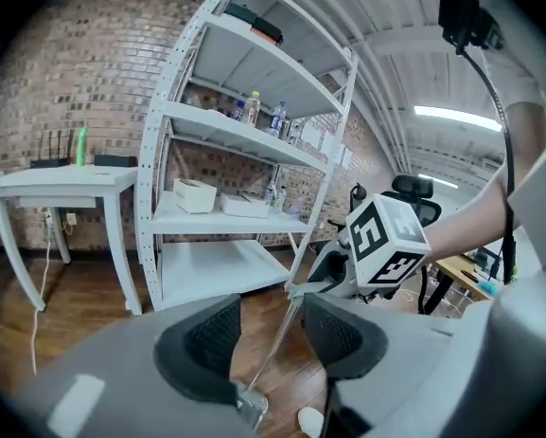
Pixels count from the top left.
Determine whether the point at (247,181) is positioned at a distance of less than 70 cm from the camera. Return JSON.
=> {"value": false}
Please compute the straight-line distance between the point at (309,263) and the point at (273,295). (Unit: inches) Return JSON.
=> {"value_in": 34}
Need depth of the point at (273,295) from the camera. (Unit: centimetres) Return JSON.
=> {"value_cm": 107}
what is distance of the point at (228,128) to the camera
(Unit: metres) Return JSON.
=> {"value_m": 0.48}
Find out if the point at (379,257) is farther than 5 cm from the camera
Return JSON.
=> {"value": true}
